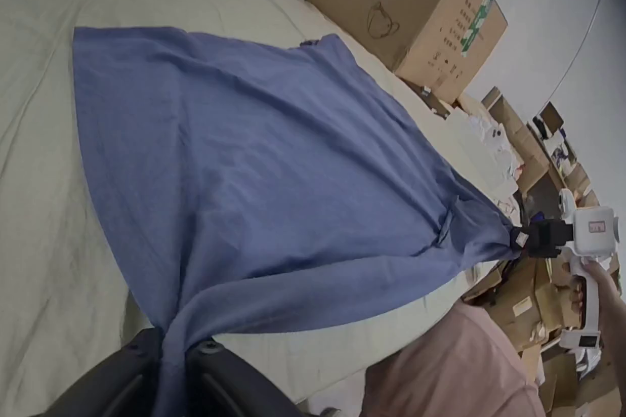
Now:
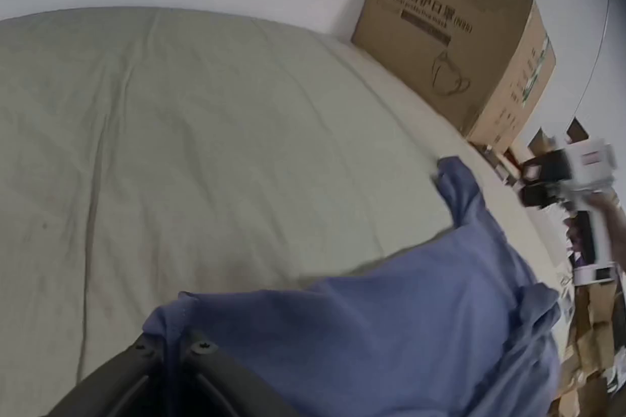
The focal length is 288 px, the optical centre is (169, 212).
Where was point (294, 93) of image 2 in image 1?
[209, 14]
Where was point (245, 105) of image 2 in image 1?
[163, 17]
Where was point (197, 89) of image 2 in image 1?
[133, 9]
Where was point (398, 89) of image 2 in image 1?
[327, 29]
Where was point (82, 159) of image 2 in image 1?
[52, 36]
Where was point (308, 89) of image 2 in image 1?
[224, 14]
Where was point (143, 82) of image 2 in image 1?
[98, 5]
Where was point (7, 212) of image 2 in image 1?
[7, 56]
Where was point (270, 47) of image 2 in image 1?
out of view
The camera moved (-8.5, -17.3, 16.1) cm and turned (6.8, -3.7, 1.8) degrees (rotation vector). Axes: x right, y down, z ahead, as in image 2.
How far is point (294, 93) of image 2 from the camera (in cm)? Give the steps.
Same point in image 1: (209, 14)
Lens distortion: too large to triangulate
Depth ≈ 39.1 cm
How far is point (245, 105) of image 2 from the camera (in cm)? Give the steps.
Same point in image 1: (163, 17)
Lens distortion: too large to triangulate
Depth ≈ 34.1 cm
